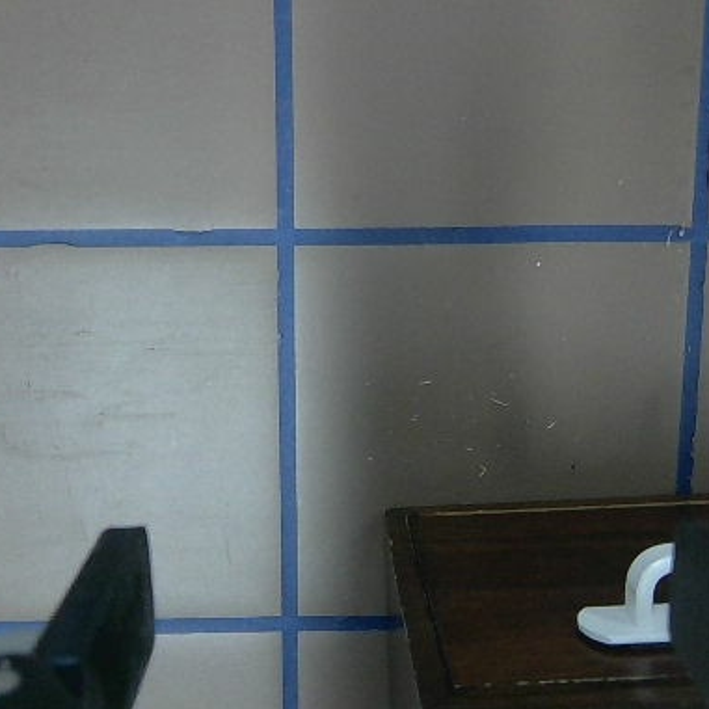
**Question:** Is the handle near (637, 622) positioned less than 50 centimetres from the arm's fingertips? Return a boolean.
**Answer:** true

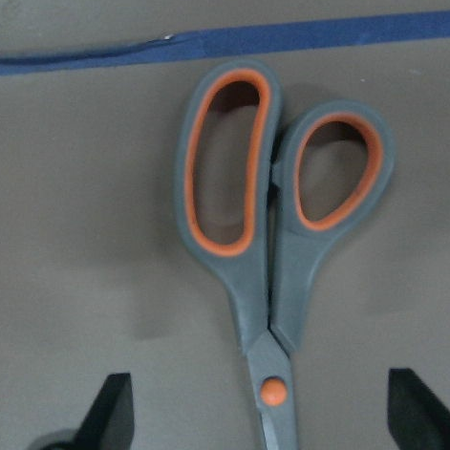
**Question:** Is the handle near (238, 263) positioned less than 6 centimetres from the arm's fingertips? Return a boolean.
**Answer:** true

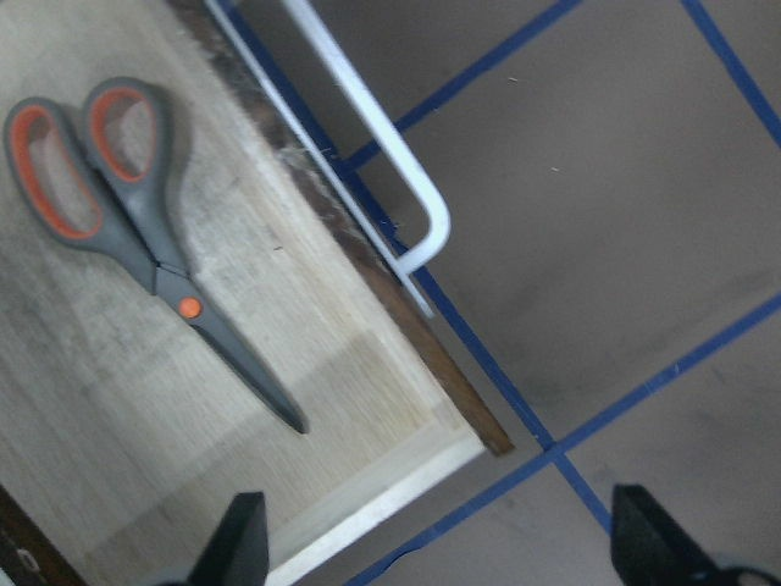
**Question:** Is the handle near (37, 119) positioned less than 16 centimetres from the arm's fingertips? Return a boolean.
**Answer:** false

